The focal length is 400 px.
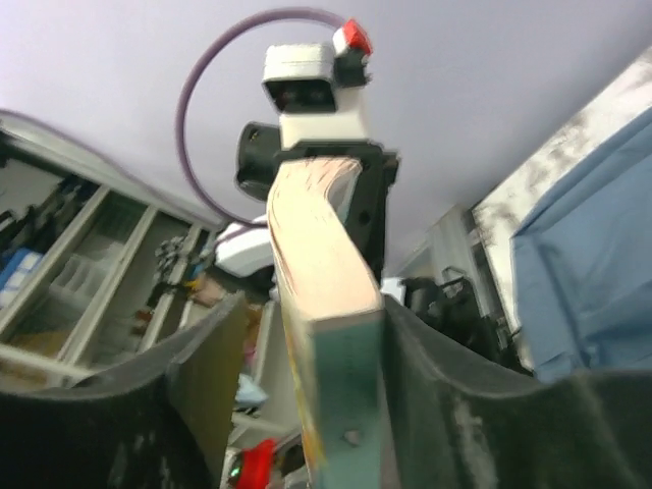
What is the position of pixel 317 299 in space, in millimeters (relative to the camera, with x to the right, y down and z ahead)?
(-4, 16, 121)

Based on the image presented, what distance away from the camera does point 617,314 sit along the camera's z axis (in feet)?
1.279

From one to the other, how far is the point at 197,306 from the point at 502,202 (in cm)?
198.7

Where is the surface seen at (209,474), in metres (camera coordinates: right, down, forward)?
(-0.031, 0.059, 0.103)

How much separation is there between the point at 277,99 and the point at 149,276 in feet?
7.838

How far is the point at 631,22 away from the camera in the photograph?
1.900ft

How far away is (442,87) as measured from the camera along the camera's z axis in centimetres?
66.5

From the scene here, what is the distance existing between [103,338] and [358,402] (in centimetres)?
229.9

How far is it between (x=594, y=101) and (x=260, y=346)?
2.090 metres

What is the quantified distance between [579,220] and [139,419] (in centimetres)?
52.3

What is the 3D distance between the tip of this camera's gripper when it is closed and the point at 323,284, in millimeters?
25

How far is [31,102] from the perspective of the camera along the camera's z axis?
2.385ft

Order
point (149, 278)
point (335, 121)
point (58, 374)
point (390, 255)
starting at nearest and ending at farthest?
point (335, 121) < point (390, 255) < point (58, 374) < point (149, 278)

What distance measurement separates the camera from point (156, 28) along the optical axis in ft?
2.008

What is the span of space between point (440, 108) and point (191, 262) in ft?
6.670

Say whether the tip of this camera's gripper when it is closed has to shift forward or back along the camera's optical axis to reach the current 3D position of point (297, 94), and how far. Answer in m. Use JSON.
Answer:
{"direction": "forward", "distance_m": 0.098}

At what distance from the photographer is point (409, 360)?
98mm

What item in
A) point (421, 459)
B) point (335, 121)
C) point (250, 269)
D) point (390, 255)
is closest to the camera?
point (421, 459)

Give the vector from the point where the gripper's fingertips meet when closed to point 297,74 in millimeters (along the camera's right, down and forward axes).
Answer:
(-12, -120, 83)

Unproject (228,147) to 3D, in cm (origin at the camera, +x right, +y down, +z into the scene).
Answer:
(-19.4, -19.3, 76.7)

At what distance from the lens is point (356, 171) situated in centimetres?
22.2

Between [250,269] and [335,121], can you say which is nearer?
[335,121]

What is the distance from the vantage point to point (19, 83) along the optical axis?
701 mm

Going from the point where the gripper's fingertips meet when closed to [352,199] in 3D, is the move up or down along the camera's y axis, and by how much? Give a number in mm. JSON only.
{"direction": "up", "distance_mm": 50}

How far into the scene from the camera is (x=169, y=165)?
0.804 meters

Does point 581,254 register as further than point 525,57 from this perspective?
No
